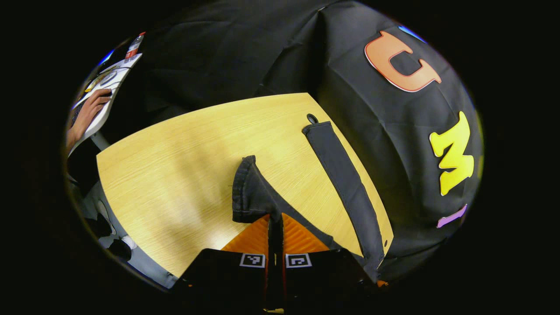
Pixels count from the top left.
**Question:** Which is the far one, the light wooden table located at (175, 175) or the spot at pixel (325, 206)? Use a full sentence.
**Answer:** In terms of distance to the camera, between the light wooden table located at (175, 175) and the spot at pixel (325, 206) the larger belongs to the spot at pixel (325, 206).

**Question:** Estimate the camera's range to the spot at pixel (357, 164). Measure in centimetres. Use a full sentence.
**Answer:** Looking through the camera, the spot at pixel (357, 164) is about 54.2 centimetres away.

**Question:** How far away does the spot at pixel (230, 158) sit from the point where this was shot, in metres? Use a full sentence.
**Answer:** The camera is separated from the spot at pixel (230, 158) by 0.280 metres.

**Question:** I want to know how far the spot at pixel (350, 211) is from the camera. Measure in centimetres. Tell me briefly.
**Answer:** The depth of the spot at pixel (350, 211) is 38.9 centimetres.

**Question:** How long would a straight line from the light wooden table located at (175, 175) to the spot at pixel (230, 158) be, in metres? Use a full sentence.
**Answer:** From the light wooden table located at (175, 175) to the spot at pixel (230, 158) it is 0.123 metres.

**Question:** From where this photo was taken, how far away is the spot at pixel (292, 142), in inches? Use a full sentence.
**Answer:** The camera sees the spot at pixel (292, 142) at a depth of 15.3 inches.

